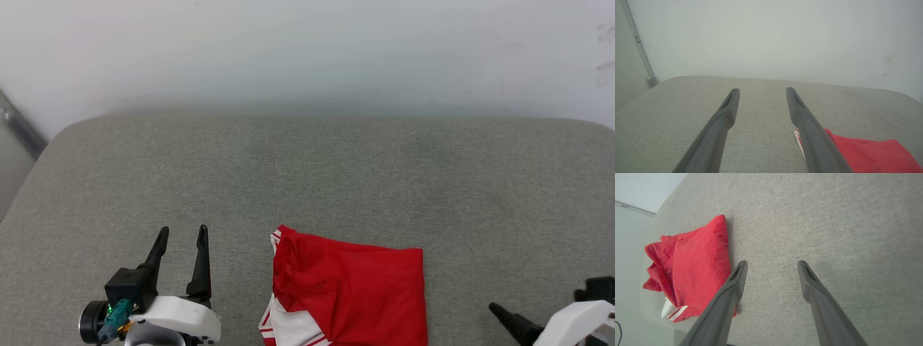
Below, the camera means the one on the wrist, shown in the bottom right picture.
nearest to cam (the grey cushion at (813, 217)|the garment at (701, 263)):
The grey cushion.
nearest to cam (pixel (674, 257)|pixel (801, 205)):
Pixel (801, 205).
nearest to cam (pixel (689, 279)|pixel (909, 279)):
Pixel (909, 279).
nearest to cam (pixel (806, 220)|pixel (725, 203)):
Pixel (806, 220).
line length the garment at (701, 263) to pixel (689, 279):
4 centimeters.
